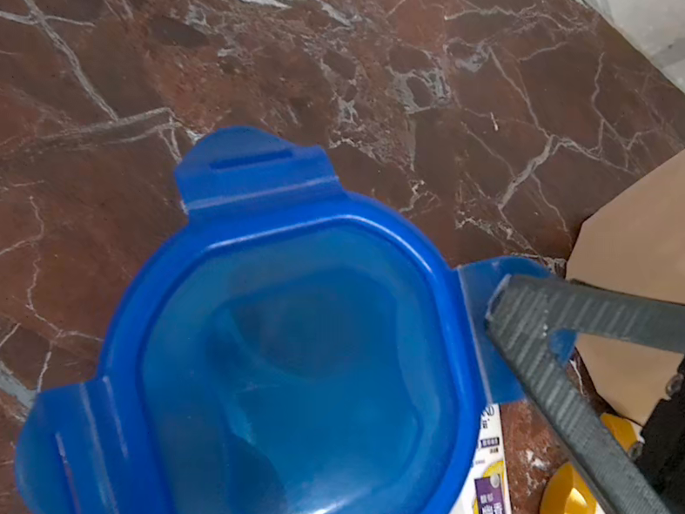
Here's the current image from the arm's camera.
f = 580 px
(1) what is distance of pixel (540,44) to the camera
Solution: around 43.3 cm
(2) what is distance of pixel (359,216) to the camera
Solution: around 13.9 cm
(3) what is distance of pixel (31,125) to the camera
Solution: around 26.6 cm
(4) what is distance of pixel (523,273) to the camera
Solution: around 15.1 cm
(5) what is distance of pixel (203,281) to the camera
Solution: around 13.0 cm
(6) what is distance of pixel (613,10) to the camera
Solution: around 49.8 cm
